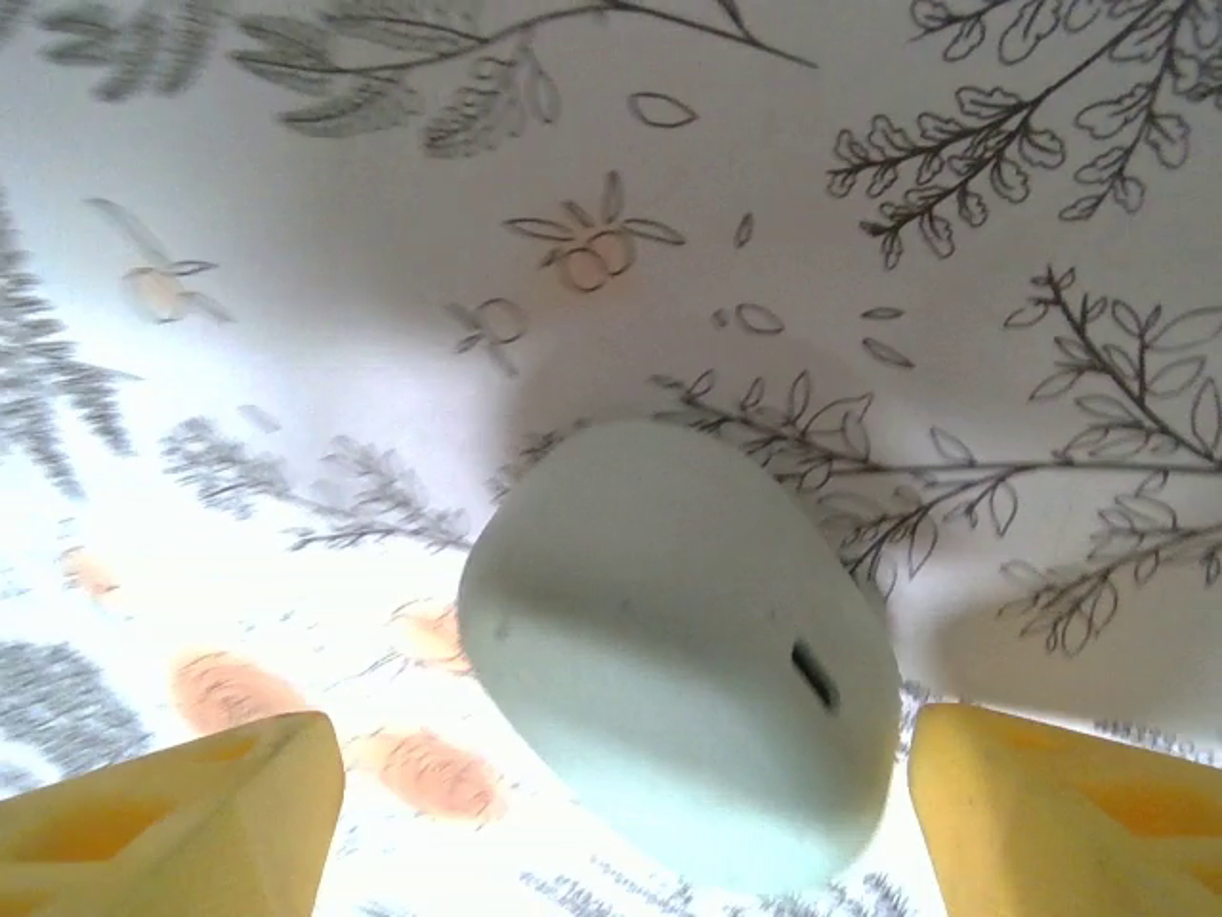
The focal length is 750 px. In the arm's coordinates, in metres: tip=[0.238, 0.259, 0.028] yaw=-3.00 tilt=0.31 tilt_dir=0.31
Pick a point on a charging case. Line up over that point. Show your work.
Charging case: pixel (678, 736)
Spot straight below the gripper: (626, 742)
Offset right in the picture ~ 0.008 m
Offset up in the picture ~ 0.013 m
Picture right, in the arm's axes = (cos(yaw), sin(yaw)) = (cos(-3.00), sin(-3.00)) = (-0.990, -0.141)
Picture up, in the arm's axes = (-sin(yaw), cos(yaw)) = (0.141, -0.990)
Move = offset right * picture right + offset up * picture up = 0.008 * (-0.990, -0.141) + 0.013 * (0.141, -0.990) = (-0.006, -0.014) m
New position = tip + move = (0.238, 0.259) + (-0.006, -0.014) = (0.232, 0.245) m
Length of the move = sqrt((-0.006)**2 + (-0.014)**2) = 0.015 m
Lined up to begin with (within 0.02 m)? 0.015 < 0.02, so yes
